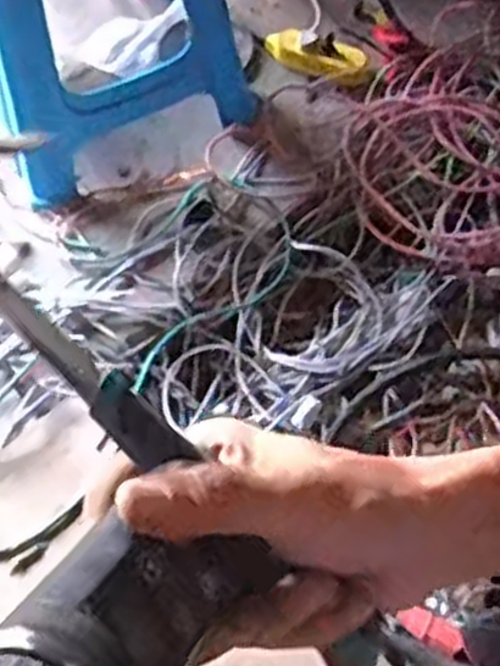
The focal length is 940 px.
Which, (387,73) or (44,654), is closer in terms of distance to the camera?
(44,654)

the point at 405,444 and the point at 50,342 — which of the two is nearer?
the point at 50,342

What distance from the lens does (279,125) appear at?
1.418 meters

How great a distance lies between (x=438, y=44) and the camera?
1.457 metres

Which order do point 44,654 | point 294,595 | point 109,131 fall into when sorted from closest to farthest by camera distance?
point 44,654, point 294,595, point 109,131

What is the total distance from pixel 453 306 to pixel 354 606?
0.990 meters

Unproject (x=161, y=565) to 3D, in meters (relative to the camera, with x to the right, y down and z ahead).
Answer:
(-0.027, 0.070, 0.298)

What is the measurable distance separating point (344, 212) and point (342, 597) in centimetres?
105.5

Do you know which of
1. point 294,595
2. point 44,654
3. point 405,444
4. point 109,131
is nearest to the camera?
point 44,654

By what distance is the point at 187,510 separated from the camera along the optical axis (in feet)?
0.987

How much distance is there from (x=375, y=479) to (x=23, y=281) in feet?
3.395

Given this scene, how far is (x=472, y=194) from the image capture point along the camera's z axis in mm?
1359

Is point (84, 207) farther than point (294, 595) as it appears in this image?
Yes

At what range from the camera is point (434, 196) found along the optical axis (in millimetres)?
1369

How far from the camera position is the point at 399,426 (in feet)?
4.030

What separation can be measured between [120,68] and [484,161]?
2.066ft

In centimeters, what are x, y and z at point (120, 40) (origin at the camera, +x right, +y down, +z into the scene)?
(-21.9, -49.1, 155.0)

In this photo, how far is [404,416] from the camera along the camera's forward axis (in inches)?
48.36

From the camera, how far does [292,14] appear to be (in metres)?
1.581

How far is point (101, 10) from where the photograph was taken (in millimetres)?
1615

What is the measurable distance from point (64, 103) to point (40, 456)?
460 mm

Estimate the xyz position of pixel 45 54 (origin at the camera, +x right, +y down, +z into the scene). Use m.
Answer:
(-0.263, -0.359, 1.191)

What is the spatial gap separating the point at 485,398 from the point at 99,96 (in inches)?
25.97
